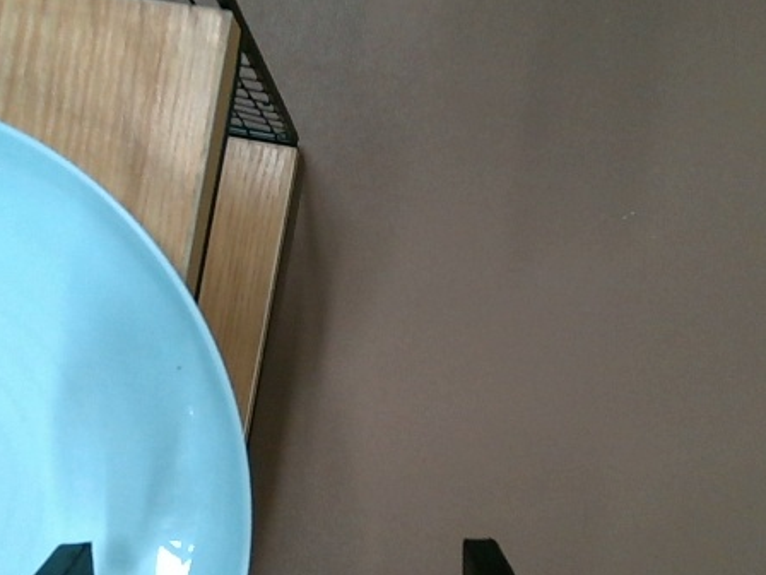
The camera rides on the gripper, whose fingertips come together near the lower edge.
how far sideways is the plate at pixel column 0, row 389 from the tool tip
Left: 2.6 in.

